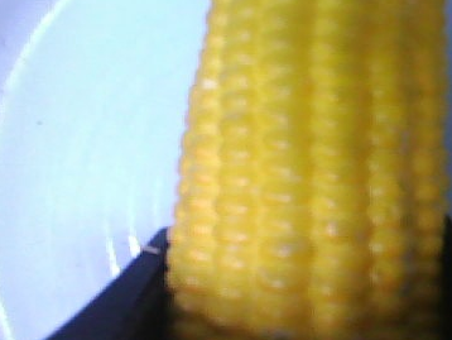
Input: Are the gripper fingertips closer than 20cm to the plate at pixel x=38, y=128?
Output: yes
